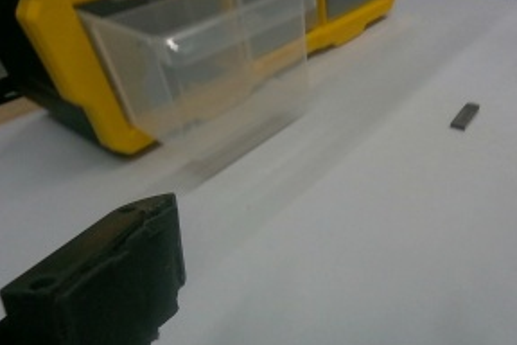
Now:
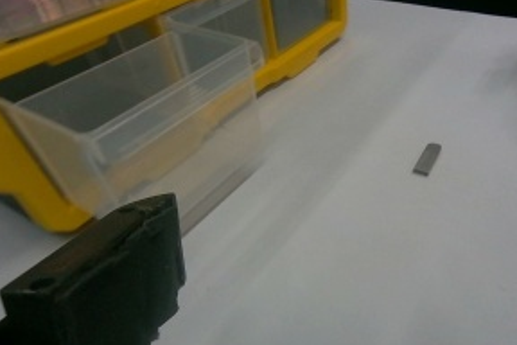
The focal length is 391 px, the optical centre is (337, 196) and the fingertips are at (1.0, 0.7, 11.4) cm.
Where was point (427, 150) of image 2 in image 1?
[465, 108]
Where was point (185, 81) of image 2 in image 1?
[246, 7]
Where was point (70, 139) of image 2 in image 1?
[143, 42]
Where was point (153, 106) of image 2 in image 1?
[218, 23]
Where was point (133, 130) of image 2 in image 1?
[198, 39]
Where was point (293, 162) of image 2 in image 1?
[335, 114]
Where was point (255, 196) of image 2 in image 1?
[296, 140]
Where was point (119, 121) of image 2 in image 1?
[186, 29]
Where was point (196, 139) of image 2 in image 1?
[247, 87]
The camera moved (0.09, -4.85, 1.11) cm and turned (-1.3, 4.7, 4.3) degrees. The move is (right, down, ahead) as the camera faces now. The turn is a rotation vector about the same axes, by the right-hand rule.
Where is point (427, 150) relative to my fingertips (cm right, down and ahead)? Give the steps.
In image 1: (465, 108)
Lens distortion: small
Corrected for the turn = (465, 108) rotated by (1.3, -4.7, -4.3) degrees = (424, 93)
Shift in y = 93 - 150 = -57 px
Pixels from centre = 93 - 196 = -103 px
Depth = (focal length * move down - pixels from centre * move ahead) / shift = (391 * (-4.85) - (-103) * 1.11) / (-57) = (-1896.35 - (-114.33)) / (-57) = -1782.02 / (-57) = 31.3 cm
Right of the camera = (x - centre x) * depth / focal length = (427 - 337) * 31.3 / 391 = 7.2 cm
Down from the camera = (y - centre y) * depth / focal length = (150 - 196) * 31.3 / 391 = -3.7 cm
From the fingertips = (right, down, depth) - fingertips = (7.2, -3.7, 31.3) - (1.0, 0.7, 11.4) = (6.2, -4.4, 19.9) cm
Is that point where the fingertips would close? no
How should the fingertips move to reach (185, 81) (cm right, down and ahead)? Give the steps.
In image 1: (246, 7)
Lens distortion: small
Corrected for the turn = (246, 7) rotated by (1.3, -4.7, -4.3) degrees = (195, 0)
Shift in y = 0 - 81 = -81 px
Pixels from centre = 0 - 196 = -196 px
Depth = (focal length * move down - pixels from centre * move ahead) / shift = (391 * (-4.85) - (-196) * 1.11) / (-81) = (-1896.35 - (-217.56)) / (-81) = -1678.79 / (-81) = 20.7 cm
Right of the camera = (x - centre x) * depth / focal length = (185 - 337) * 20.7 / 391 = -8.0 cm
Down from the camera = (y - centre y) * depth / focal length = (81 - 196) * 20.7 / 391 = -6.1 cm
From the fingertips = (right, down, depth) - fingertips = (-8.0, -6.1, 20.7) - (1.0, 0.7, 11.4) = (-9.0, -6.8, 9.3) cm
Is that point where the fingertips would close? no
